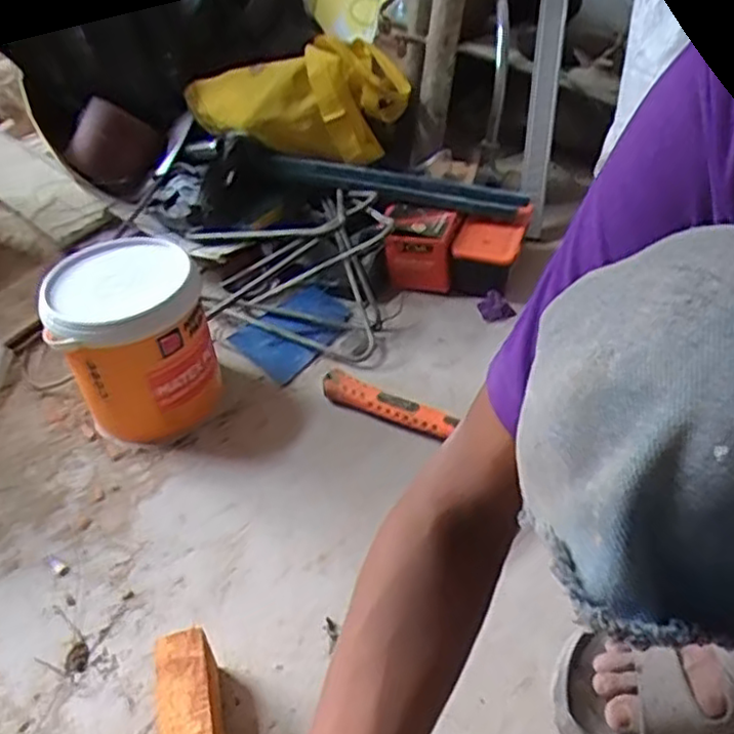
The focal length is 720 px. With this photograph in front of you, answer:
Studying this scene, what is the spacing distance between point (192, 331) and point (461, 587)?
1.409ft

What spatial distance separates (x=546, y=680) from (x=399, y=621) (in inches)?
9.74

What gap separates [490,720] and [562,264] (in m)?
0.38

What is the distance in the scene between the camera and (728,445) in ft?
0.61

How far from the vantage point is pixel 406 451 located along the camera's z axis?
728 mm

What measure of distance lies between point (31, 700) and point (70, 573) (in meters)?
0.12

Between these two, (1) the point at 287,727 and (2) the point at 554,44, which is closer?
(1) the point at 287,727

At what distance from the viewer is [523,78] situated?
108.9 cm

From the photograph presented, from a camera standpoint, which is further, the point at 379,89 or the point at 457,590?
the point at 379,89

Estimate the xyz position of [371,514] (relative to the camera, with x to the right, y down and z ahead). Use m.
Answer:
(0.004, 0.141, 0.689)

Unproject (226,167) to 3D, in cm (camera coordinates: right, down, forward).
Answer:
(-17.1, -24.2, 87.2)

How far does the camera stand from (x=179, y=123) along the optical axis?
1064mm

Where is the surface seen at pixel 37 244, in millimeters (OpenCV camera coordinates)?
(-492, -183, 1072)

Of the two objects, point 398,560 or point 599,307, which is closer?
point 599,307

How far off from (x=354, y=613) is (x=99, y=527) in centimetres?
38.7

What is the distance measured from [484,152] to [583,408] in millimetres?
946

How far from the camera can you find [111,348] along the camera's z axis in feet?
2.25

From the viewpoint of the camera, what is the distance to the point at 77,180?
0.96 m

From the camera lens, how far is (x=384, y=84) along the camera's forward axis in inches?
39.40

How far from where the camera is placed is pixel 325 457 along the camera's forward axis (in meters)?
0.74

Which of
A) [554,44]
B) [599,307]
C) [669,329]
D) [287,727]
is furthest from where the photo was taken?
[554,44]

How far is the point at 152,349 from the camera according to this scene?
700 mm

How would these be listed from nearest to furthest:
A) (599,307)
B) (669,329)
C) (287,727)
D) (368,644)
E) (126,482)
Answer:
(669,329) < (599,307) < (368,644) < (287,727) < (126,482)
